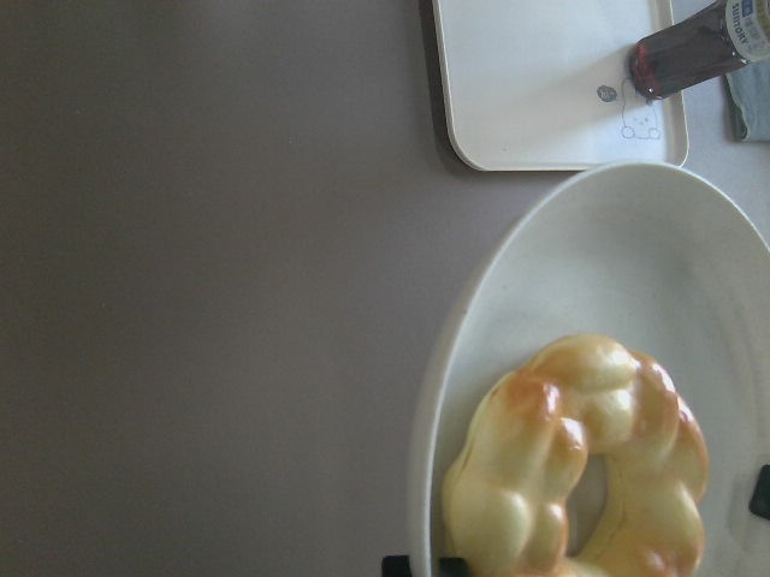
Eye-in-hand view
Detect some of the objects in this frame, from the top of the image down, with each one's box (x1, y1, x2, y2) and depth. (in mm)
1. white tray: [433, 0, 688, 171], 505 mm
2. dark glass bottle: [629, 0, 770, 99], 488 mm
3. gray cloth: [727, 59, 770, 141], 670 mm
4. braided bread ring: [443, 334, 707, 577], 159 mm

